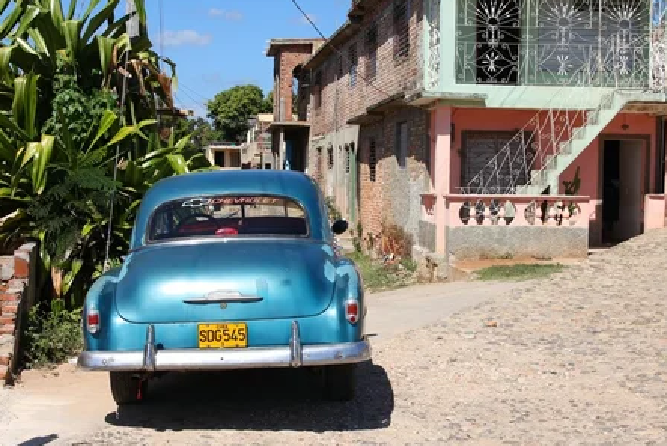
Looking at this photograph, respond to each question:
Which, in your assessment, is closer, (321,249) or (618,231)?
(321,249)

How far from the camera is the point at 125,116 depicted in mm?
10073

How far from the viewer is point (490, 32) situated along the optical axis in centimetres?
1581

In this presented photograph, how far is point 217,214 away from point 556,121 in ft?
34.9

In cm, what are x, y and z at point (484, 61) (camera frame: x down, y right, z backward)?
(-305, 284, -1629)

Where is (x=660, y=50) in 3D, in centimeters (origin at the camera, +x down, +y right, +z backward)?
(-312, 592, -1569)

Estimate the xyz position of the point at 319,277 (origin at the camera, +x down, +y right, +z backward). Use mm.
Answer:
(363, -90, -5742)

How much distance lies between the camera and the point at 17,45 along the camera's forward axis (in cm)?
939

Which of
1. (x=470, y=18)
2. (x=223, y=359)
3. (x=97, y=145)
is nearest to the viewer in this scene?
(x=223, y=359)

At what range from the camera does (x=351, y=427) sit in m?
5.92

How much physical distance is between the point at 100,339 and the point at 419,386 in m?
2.75

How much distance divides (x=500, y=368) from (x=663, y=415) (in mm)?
1695

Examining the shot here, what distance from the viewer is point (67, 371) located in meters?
7.72

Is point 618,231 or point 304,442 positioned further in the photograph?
point 618,231

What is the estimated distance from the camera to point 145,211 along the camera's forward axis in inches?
270

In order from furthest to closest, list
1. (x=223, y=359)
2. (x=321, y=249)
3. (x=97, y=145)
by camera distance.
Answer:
(x=97, y=145) > (x=321, y=249) > (x=223, y=359)

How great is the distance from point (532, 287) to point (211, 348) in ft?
23.6

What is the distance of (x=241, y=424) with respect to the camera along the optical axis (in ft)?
19.5

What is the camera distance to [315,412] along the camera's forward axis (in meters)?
6.21

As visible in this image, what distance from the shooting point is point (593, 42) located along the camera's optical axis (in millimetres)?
16031

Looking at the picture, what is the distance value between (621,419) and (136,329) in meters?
3.39

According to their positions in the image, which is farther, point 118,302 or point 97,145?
point 97,145

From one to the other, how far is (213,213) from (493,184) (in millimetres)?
10153
